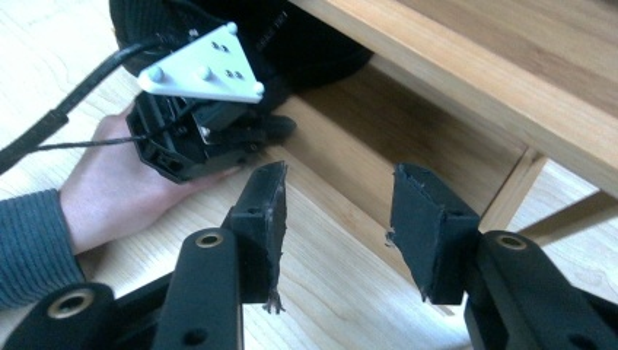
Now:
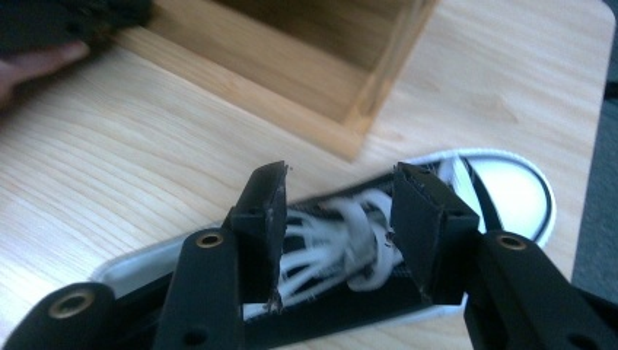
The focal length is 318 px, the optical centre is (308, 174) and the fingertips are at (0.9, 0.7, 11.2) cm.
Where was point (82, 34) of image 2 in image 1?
[245, 162]
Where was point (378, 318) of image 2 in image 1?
out of view
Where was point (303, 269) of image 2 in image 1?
out of view
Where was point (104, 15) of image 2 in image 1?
[261, 144]
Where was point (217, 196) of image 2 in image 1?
[326, 322]
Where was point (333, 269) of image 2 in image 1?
out of view
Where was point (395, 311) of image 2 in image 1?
out of view
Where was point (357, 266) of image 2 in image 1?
out of view
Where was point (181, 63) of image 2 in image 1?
[309, 186]
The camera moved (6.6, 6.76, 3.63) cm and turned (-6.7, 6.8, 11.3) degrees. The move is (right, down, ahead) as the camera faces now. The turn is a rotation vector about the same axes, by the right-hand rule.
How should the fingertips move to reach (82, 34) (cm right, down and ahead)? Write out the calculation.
Same point in image 1: (245, 162)
Lens distortion: small
Corrected for the turn = (245, 162) rotated by (6.7, -6.8, -11.3) degrees = (199, 141)
Disparity in x = 199 − 82 = 117 px
Pixels from centre = 199 − 308 = -109 px
Depth = (focal length × move right − pixels from centre × move ahead) ÷ disparity = (318 × 6.6 − (-109) × 3.63) ÷ 117 = (2098.8 − (-395.67)) ÷ 117 = 2494.47 ÷ 117 = 21.3 cm
Right of the camera ≈ -15.3 cm
Down from the camera ≈ -9.5 cm
Offset = (right, down, depth) − fingertips = (-15.3, -9.5, 21.3) − (0.9, 0.7, 11.2) = (-16.2, -10.2, 10.1) cm
Between the fingers? no
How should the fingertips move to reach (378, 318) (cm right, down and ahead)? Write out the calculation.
Same point in image 1: out of view, so can't triangulate
Estimated depth ≈ 16.9 cm
Right of the camera = (x − centre x) × depth ÷ focal length = (378 − 308) × 16.9 ÷ 318 = 3.7 cm
Down from the camera = (y − centre y) × depth ÷ focal length = (318 − 174) × 16.9 ÷ 318 = 7.7 cm
Offset = (right, down, depth) − fingertips = (3.7, 7.7, 16.9) − (0.9, 0.7, 11.2) = (2.8, 7.0, 5.7) cm
Between the fingers? no
